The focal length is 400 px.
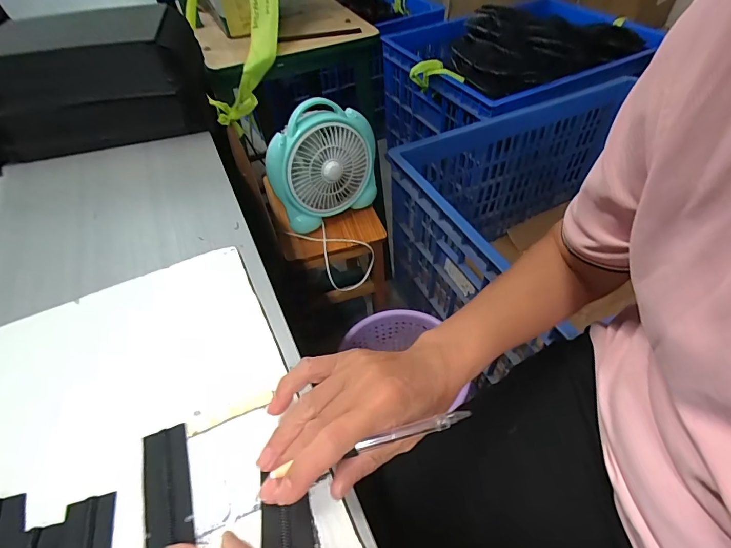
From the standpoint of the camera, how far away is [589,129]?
1200 millimetres

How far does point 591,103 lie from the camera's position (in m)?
1.133

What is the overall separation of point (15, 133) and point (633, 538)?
2.565 ft

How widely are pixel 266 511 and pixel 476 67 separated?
4.348 feet

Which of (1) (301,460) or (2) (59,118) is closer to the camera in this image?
(1) (301,460)

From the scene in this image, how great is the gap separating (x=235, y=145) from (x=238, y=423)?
50.7 centimetres

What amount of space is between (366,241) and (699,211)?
67.2 cm

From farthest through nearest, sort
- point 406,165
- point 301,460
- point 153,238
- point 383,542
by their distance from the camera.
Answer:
point 406,165 > point 153,238 > point 383,542 > point 301,460

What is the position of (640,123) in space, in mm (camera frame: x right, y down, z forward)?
(167, -92, 245)

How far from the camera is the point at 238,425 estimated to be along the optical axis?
29.6 cm

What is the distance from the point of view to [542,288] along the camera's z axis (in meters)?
0.391

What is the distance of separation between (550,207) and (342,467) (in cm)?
133.2

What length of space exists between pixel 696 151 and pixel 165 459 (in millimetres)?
376

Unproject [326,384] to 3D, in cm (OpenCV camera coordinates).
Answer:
(-2.7, 7.7, 28.0)

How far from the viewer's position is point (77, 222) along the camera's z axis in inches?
18.40

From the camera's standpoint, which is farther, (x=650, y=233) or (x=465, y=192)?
(x=465, y=192)

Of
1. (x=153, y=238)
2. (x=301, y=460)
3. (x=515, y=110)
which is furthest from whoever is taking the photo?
(x=515, y=110)

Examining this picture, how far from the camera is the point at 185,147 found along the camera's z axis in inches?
21.91

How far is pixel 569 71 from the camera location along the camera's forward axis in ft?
3.777

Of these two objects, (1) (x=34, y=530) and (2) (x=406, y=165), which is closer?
(1) (x=34, y=530)

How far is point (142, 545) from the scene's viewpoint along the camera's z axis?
0.247 meters

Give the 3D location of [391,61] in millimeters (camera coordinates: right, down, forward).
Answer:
(99, -803, 1522)

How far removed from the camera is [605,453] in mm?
333
